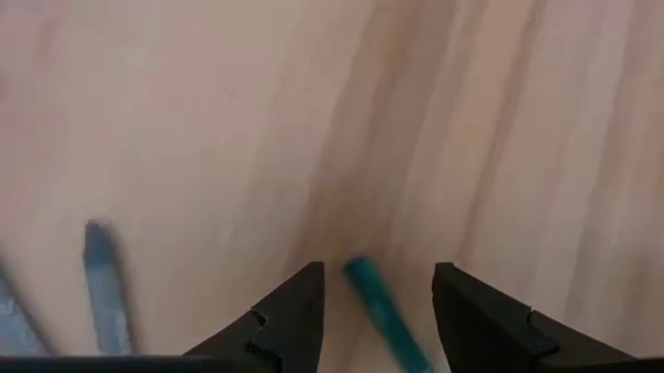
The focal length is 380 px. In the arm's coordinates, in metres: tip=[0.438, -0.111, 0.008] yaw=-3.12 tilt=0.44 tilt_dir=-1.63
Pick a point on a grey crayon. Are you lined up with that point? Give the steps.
Grey crayon: pixel (99, 258)
Going straight down, the gripper lands at: (380, 275)
Offset right in the picture: about -0.085 m
Offset up in the picture: about 0.005 m
Picture right, in the arm's axes = (cos(yaw), sin(yaw)) = (cos(-3.12), sin(-3.12)) = (-1.000, -0.022)
Picture up, in the arm's axes = (-sin(yaw), cos(yaw)) = (0.022, -1.000)
Move = offset right * picture right + offset up * picture up = -0.085 * (-1.000, -0.022) + 0.005 * (0.022, -1.000) = (0.085, -0.003) m
Target = tip + move = (0.438, -0.111) + (0.085, -0.003) = (0.523, -0.114) m
Distance to move = sqrt(0.085^2 + (-0.003)^2) = 0.085 m
Lined up (within 0.02 m)? 0.085 >= 0.02, so no
